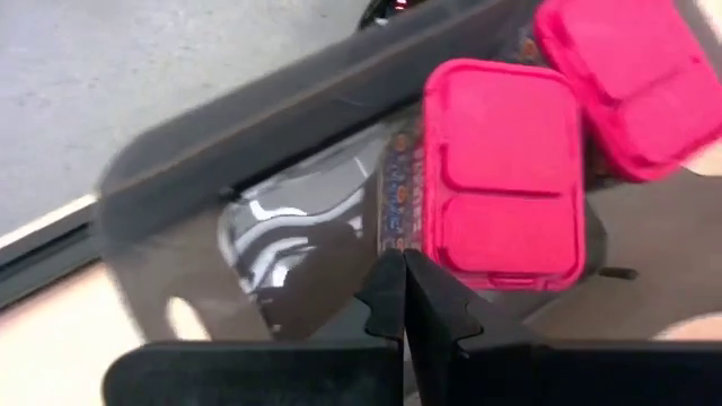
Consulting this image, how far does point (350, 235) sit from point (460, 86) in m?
0.095

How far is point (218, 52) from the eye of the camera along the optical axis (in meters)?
1.076

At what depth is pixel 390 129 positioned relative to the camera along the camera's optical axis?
7.22 inches

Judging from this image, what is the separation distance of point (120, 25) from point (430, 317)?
52.63 inches

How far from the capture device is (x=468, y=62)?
4.01 inches

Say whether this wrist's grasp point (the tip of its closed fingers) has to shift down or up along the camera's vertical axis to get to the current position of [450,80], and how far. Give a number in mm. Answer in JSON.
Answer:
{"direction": "up", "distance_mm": 54}

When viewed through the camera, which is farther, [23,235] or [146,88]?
[146,88]

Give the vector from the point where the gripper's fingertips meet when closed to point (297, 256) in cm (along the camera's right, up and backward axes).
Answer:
(-4.2, -0.5, -6.3)

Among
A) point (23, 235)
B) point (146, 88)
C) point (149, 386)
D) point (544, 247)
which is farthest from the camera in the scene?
point (146, 88)

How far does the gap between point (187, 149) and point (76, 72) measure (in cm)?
125.0

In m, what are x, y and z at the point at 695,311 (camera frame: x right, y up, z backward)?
(0.175, -0.056, -0.191)

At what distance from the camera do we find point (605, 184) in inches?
4.83

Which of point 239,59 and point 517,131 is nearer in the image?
point 517,131

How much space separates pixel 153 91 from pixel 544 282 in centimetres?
119.8

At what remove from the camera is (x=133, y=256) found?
0.353ft

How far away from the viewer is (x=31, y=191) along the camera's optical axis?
0.974 meters

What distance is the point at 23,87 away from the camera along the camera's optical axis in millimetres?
1001

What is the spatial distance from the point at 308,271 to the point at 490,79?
0.114 m

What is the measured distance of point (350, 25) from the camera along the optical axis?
113.3cm

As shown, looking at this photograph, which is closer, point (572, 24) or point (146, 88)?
point (572, 24)

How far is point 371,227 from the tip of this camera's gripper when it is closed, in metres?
0.069

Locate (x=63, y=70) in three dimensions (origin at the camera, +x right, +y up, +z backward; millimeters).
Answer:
(-846, 383, -1018)

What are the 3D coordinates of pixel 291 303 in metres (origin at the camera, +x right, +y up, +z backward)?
(-0.034, -0.045, -0.169)

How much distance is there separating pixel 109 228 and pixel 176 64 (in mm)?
1153

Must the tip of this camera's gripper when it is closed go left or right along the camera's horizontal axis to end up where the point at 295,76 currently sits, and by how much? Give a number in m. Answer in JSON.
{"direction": "left", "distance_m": 0.029}

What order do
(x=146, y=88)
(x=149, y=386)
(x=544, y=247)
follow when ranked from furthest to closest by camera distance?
(x=146, y=88), (x=544, y=247), (x=149, y=386)

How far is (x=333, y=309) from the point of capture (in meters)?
0.172
